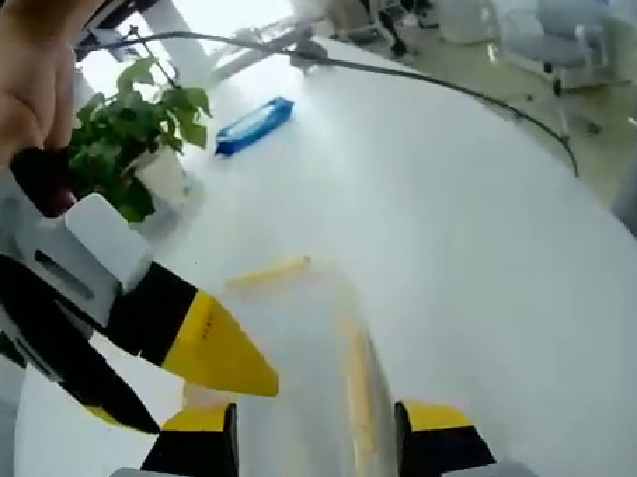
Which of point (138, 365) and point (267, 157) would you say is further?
point (267, 157)

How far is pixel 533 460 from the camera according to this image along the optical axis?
0.343 ft

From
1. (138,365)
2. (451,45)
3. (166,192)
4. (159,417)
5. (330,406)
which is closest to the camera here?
(330,406)

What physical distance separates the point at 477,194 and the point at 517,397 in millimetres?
189

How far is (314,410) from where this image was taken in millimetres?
188

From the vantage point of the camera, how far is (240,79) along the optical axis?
3.994 ft

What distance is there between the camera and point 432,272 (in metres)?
0.23

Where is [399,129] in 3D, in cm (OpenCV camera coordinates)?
(11.1, -15.2, 38.4)

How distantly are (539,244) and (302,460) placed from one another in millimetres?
249

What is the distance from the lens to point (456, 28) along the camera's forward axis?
7.595 ft

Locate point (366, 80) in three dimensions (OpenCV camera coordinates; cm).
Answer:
(10.2, -33.5, 56.1)

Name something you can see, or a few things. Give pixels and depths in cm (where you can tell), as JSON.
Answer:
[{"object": "white desk", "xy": [491, 250], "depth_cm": 21.5}, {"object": "dark cable", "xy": [448, 89]}, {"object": "potted plant", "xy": [131, 145], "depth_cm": 38.9}, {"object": "clear plastic food container", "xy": [306, 411]}]

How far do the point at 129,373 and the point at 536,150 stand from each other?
0.55 meters

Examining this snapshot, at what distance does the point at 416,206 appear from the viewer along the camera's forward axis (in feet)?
0.91

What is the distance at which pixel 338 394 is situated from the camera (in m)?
0.19

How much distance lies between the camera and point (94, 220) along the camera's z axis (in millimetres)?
69

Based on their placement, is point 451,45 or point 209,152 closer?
point 209,152

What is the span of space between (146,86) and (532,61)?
2741mm
